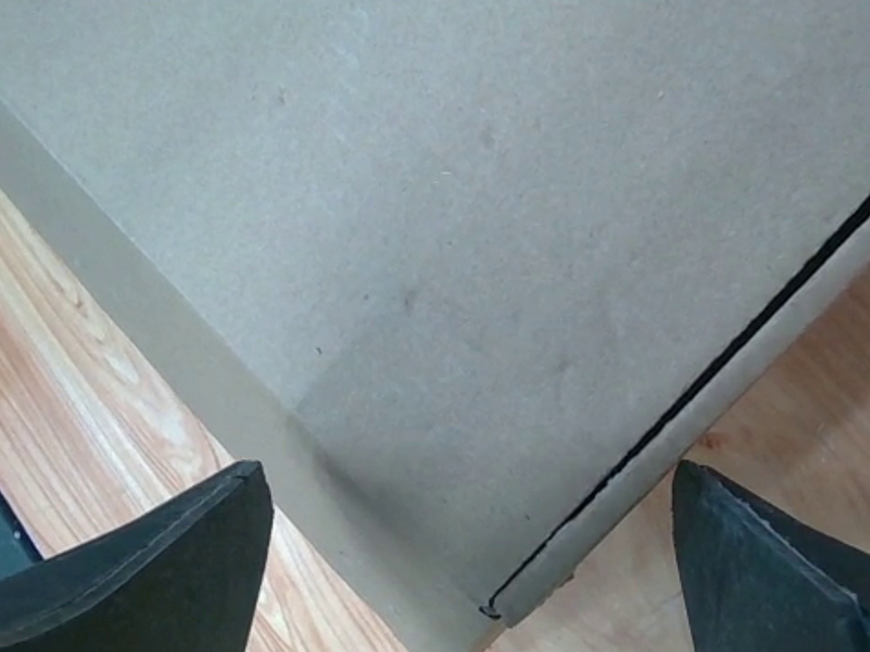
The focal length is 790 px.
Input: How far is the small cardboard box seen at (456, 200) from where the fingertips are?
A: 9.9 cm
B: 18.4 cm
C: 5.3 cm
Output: C: 5.3 cm
